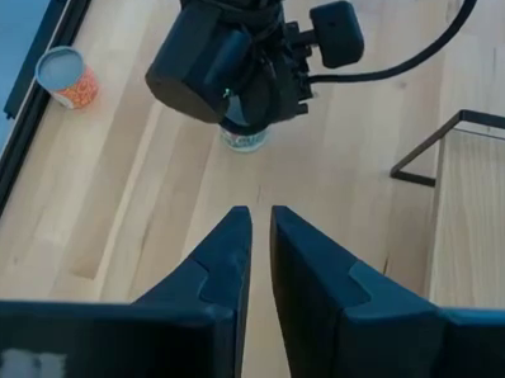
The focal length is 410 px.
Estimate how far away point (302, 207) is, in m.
0.51
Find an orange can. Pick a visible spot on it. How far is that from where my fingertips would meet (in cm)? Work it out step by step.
Where the fingertips would meet: at (257, 225), depth: about 11.0 cm
Orange can: at (65, 75), depth: about 53.1 cm
Forward = object depth - fingertip depth = 53.1 - 11.0 = 42.1 cm
Right of the fingertips: about -20.9 cm
Down from the fingertips: about -12.0 cm
Distance = sqrt(forward^2 + right^2 + down^2) = sqrt(42.1^2 + (-20.9)^2 + (-12.0)^2) = 48.5 cm
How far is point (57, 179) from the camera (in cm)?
54.1
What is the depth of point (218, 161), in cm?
53.9
